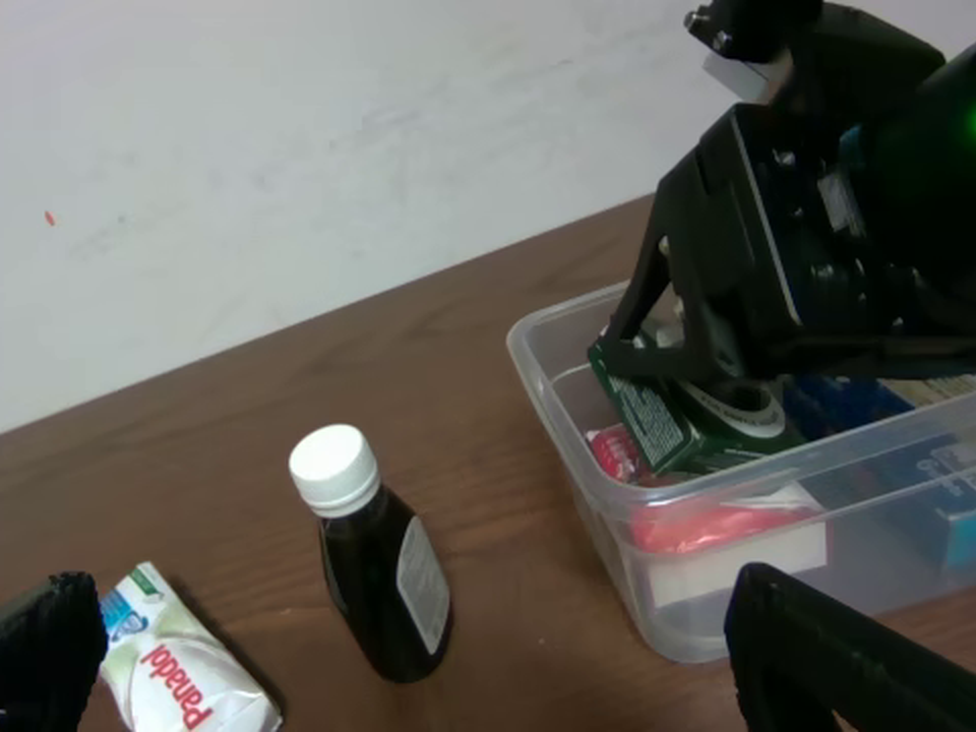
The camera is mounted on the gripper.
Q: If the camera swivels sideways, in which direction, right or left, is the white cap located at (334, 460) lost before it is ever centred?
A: right
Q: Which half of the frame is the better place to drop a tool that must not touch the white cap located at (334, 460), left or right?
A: right
